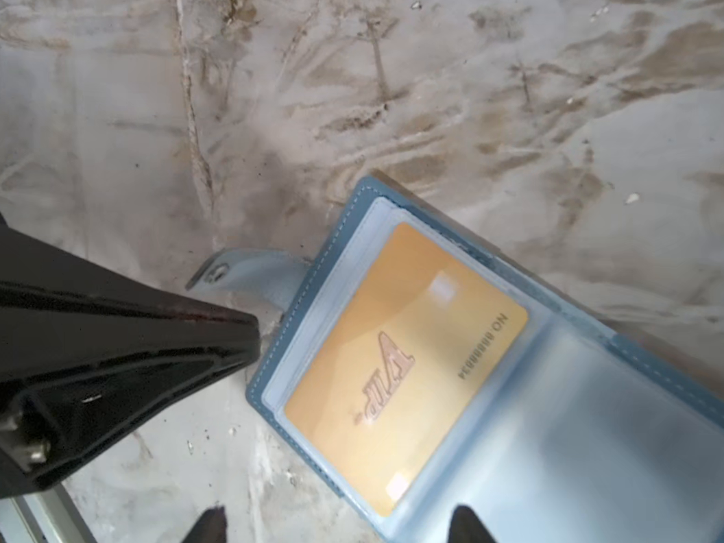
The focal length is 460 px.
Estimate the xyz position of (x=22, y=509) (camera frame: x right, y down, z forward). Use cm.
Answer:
(-19.6, 12.7, 25.5)

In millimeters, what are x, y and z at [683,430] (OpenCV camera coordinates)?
(90, 42, 135)

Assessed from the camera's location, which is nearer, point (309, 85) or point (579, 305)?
point (579, 305)

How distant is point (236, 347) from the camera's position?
142mm

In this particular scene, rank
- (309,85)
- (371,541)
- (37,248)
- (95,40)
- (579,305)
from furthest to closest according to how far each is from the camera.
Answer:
(95,40) > (309,85) > (371,541) > (579,305) > (37,248)

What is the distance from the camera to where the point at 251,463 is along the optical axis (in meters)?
0.20

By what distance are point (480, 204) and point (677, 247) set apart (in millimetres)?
60

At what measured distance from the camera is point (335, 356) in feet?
0.58

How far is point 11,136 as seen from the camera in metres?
0.28

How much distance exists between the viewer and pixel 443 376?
0.16m

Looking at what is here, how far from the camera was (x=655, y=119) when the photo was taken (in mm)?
149

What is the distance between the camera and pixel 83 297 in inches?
4.69

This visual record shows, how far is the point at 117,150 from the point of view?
23.9cm

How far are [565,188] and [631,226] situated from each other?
2.2 centimetres

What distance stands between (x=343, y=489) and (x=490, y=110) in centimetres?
14.2

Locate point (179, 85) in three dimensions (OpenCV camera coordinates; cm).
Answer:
(-9.1, -8.6, 22.4)

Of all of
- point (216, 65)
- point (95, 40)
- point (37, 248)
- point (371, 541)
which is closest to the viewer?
point (37, 248)

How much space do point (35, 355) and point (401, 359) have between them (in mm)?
110

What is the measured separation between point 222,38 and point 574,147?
0.16 m

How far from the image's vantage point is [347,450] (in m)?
0.17

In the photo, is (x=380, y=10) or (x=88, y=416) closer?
(x=88, y=416)

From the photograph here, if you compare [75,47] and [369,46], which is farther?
[75,47]

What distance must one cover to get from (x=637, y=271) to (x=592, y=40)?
7.2cm
